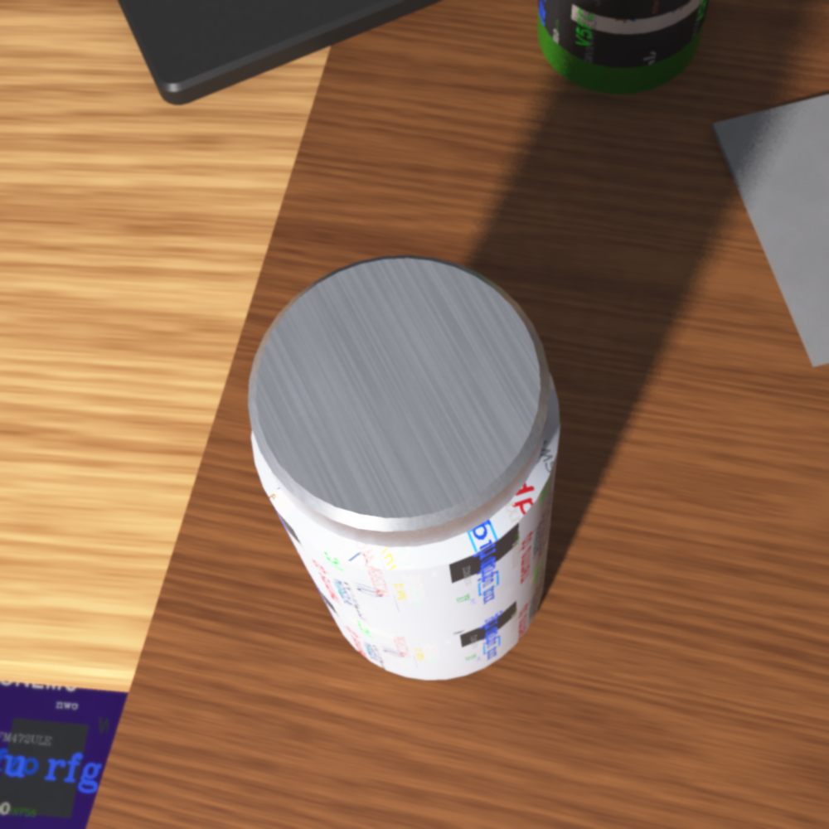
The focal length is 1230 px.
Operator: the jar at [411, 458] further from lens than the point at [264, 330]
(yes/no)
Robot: no
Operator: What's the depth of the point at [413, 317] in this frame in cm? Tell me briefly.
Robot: 25.7 centimeters, roughly.
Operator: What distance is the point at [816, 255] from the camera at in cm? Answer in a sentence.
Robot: Its depth is about 41.6 centimeters.
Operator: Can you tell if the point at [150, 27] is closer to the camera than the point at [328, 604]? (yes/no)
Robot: no
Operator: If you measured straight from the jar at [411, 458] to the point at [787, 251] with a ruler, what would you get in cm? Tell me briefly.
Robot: About 22.3 centimeters.
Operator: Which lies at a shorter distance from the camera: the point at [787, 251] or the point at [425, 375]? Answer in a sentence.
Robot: That would be the point at [425, 375].
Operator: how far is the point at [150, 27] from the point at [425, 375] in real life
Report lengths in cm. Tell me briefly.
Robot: About 27.2 centimeters apart.
